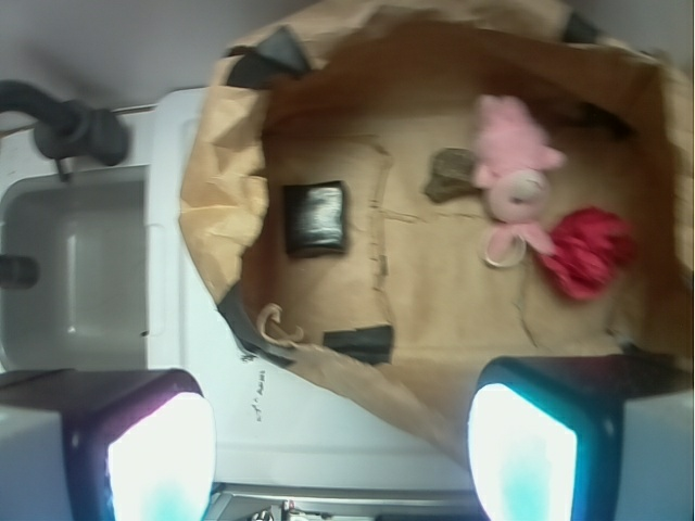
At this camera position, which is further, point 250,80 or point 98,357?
point 98,357

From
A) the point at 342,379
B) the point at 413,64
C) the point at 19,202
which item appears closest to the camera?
the point at 342,379

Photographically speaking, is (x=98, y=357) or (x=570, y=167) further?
(x=98, y=357)

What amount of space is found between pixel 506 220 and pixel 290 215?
5.53 inches

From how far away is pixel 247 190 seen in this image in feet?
0.505

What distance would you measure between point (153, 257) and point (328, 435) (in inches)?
7.09

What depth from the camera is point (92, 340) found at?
1.137ft

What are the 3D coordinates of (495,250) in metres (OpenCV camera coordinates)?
(0.111, -0.011, 0.238)

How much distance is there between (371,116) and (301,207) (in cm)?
8.6

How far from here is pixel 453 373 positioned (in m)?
0.235

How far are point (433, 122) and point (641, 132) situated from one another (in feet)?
0.408

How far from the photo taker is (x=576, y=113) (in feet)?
0.769

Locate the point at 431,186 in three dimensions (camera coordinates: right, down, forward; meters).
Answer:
(0.069, -0.054, 0.242)

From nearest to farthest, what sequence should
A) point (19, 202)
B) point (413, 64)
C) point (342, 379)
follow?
point (342, 379) → point (413, 64) → point (19, 202)

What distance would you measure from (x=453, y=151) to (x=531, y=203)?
0.192ft

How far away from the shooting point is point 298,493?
243 mm

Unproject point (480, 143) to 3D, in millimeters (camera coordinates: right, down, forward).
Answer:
(95, -77, 222)

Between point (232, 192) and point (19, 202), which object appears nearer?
point (232, 192)

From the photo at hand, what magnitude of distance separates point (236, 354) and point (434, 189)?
17.9 cm

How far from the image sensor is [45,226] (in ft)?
1.100

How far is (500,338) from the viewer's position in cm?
23.8

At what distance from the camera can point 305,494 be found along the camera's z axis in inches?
9.54

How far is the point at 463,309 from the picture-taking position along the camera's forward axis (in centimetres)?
24.2
